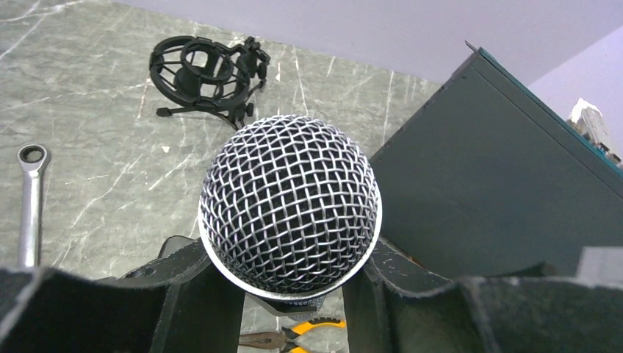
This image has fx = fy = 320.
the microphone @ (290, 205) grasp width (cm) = 6
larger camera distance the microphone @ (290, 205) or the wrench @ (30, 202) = wrench
